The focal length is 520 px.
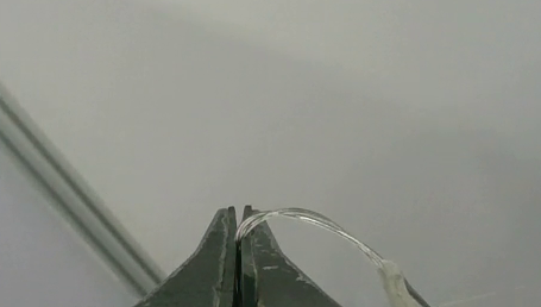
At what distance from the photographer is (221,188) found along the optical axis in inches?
20.14

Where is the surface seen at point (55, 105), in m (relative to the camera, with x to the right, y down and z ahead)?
(-0.211, -0.047, 0.496)

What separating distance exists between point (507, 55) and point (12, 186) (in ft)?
1.505

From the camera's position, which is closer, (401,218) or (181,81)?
(181,81)

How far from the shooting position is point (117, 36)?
443mm

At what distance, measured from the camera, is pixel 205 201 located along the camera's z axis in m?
0.525

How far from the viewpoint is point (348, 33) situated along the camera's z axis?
1.320 ft

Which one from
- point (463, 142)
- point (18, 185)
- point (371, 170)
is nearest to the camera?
point (463, 142)

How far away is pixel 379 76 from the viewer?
1.365 ft

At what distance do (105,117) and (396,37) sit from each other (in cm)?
27.8

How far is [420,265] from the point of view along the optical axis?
514 mm

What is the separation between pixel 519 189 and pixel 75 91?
40.9 centimetres

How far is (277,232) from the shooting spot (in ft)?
1.743

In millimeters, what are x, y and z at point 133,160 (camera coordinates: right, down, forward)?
(-138, 7, 513)

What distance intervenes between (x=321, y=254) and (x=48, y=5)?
0.353m

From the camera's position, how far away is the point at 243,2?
0.405m

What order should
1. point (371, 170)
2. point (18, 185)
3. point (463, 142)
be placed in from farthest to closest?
point (18, 185), point (371, 170), point (463, 142)

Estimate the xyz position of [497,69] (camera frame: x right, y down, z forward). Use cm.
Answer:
(17.0, -6.3, 39.4)

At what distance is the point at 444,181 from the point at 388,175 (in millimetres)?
48

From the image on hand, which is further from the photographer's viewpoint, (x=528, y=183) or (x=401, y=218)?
(x=401, y=218)

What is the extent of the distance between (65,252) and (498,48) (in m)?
0.445

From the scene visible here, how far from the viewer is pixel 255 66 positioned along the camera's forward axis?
0.434 m
